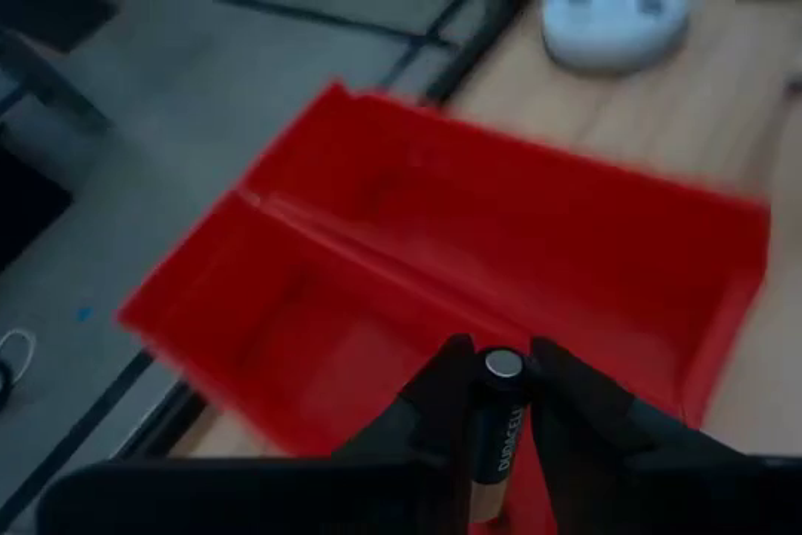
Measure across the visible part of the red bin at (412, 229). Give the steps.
Physical size ≈ 29.7 cm
Edges: (191, 233), (715, 382)
Size in pixels = √((715 − 191)² + (382 − 233)²) = 545 px
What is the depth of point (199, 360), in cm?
31.0
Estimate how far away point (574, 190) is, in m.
0.273
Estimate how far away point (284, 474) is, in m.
0.034
